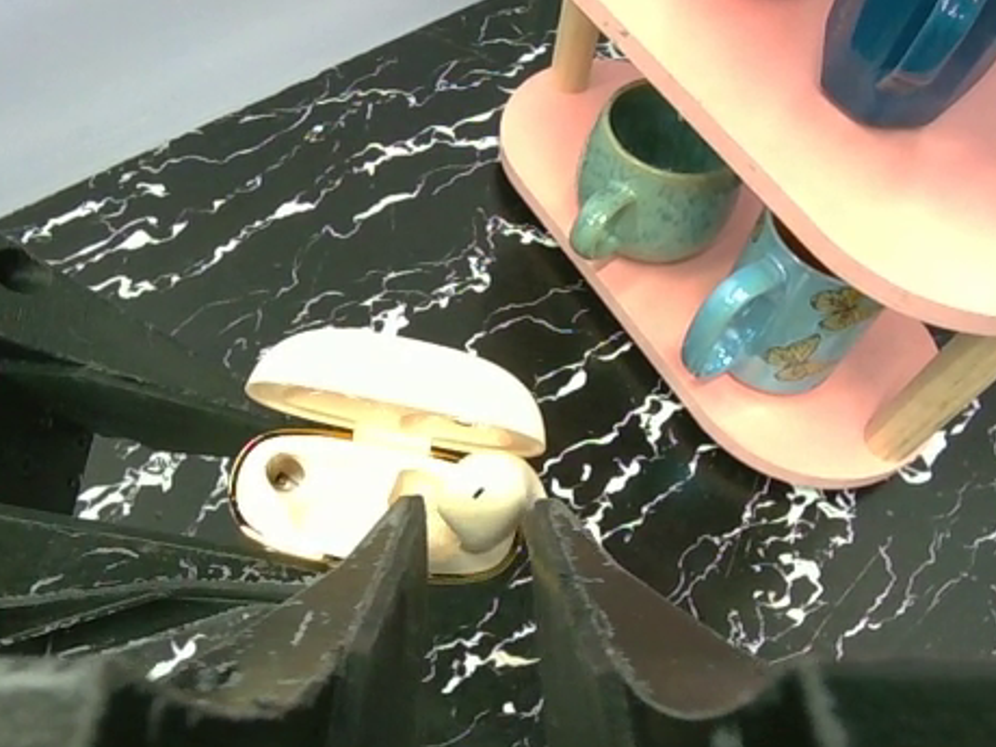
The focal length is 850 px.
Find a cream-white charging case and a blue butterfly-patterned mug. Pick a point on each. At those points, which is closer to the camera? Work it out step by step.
Cream-white charging case: at (403, 403), depth ≈ 14.3 cm
Blue butterfly-patterned mug: at (780, 323), depth ≈ 46.7 cm
Depths: 14.3 < 46.7
Closer to the camera: cream-white charging case
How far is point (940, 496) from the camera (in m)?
0.54
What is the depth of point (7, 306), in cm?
14.2
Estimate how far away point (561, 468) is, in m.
0.53
